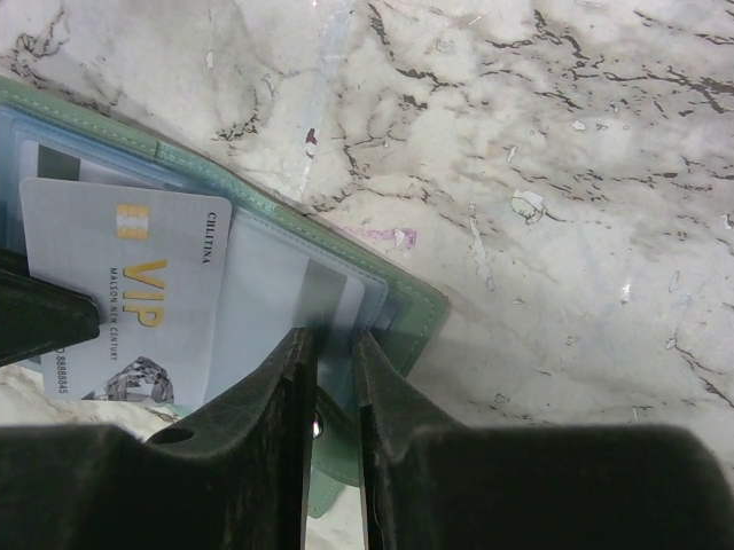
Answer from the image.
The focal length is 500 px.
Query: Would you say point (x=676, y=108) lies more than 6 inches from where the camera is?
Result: No.
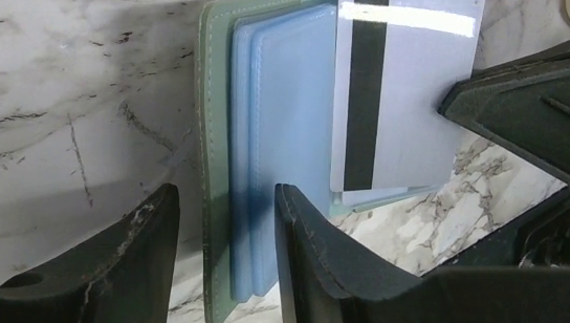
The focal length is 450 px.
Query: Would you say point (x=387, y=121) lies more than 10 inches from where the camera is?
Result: No.
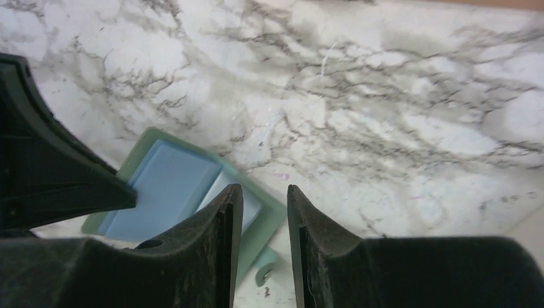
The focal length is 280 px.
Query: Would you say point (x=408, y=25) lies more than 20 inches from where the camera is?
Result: No.
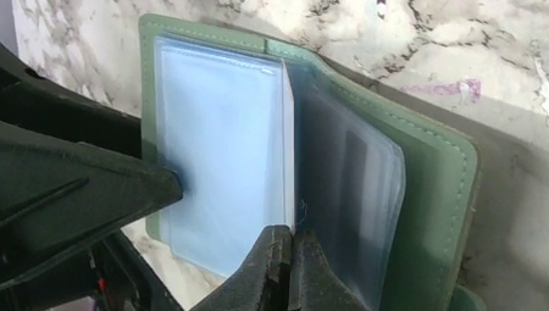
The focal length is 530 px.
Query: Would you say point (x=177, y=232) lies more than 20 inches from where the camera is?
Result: No.
